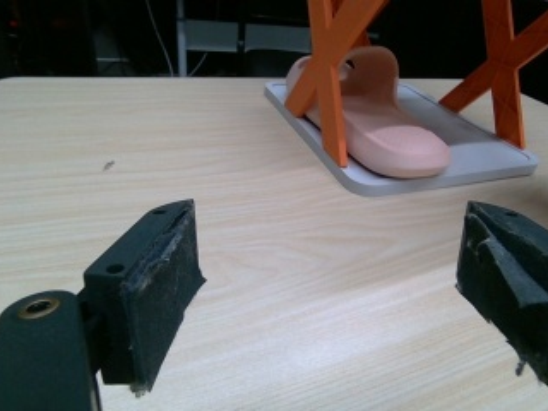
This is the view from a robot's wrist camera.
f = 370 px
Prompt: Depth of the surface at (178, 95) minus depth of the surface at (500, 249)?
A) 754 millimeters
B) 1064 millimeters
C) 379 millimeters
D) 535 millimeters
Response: C

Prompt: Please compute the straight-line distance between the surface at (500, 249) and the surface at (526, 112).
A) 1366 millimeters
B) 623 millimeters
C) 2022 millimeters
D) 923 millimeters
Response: B

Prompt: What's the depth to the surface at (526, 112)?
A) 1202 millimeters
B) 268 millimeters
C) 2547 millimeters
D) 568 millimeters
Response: D

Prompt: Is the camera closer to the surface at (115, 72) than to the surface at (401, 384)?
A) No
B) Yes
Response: A

